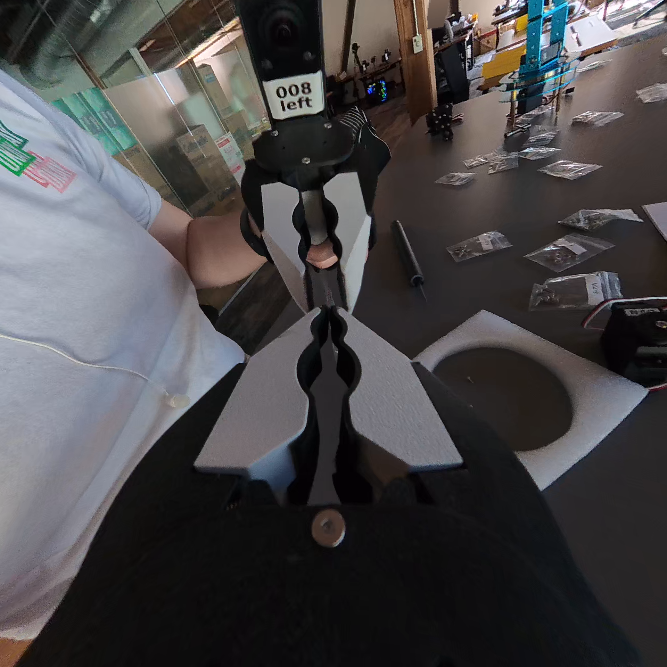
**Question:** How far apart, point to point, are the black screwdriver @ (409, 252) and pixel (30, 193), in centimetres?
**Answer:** 35.1

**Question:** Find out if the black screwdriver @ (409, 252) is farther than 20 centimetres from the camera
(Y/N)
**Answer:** Y

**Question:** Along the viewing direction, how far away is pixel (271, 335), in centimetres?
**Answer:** 36.2

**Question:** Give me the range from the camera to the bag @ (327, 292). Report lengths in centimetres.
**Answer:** 37.1

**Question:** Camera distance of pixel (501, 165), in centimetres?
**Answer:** 45.7

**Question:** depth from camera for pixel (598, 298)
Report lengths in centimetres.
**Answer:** 22.7

